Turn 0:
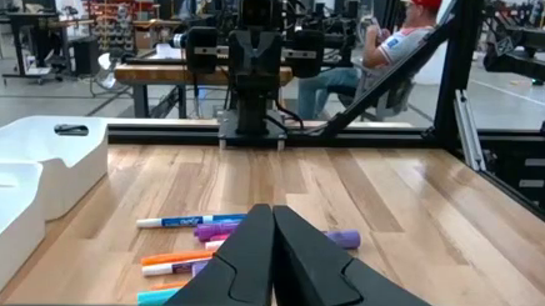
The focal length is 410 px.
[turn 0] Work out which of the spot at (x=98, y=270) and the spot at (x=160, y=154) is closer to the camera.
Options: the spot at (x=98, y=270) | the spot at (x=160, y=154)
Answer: the spot at (x=98, y=270)
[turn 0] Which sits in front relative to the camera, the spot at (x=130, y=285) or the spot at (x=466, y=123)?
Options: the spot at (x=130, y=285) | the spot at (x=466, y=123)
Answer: the spot at (x=130, y=285)
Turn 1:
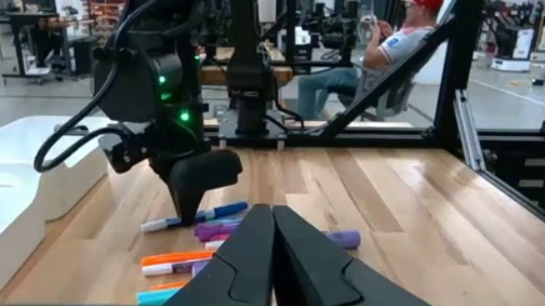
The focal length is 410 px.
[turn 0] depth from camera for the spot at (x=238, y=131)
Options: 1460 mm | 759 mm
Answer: 759 mm
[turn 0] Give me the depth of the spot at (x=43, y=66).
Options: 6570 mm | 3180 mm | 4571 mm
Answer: 4571 mm
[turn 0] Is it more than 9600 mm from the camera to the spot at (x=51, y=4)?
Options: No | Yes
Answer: No
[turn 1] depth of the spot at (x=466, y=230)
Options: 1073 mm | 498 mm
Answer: 498 mm
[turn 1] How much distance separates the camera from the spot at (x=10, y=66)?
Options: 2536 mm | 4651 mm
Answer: 4651 mm
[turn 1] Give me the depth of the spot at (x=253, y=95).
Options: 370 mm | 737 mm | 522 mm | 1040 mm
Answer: 737 mm
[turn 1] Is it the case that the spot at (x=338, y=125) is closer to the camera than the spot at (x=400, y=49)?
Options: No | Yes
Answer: Yes
